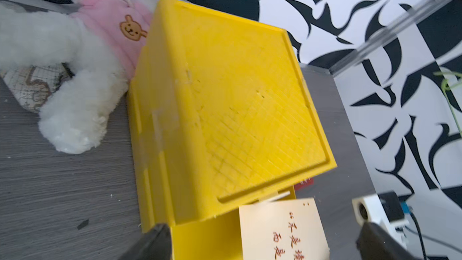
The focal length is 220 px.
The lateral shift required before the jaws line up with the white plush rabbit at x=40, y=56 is 27.4 centimetres to the left.
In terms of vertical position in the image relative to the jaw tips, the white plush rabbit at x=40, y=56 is further up.
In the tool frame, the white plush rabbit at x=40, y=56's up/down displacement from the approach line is 1.9 centimetres up.
